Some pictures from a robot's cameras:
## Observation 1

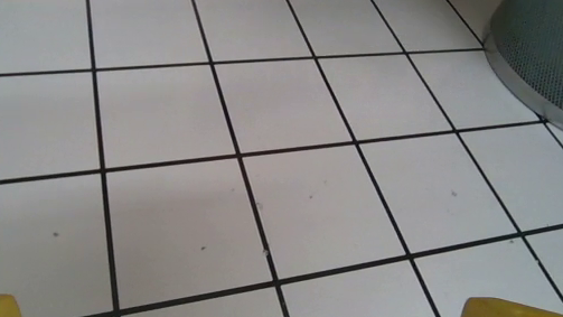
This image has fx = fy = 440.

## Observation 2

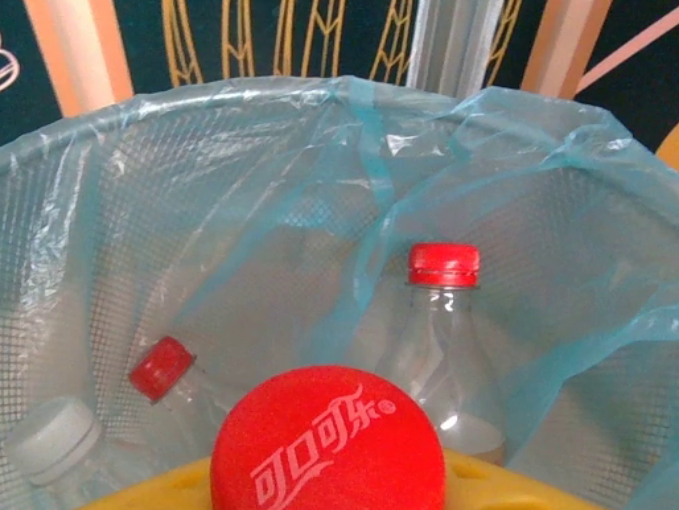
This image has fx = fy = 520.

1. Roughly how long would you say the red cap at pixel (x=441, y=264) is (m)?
0.029
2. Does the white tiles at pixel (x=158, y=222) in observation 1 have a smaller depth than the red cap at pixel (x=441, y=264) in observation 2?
no
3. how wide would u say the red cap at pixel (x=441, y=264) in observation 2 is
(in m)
0.019
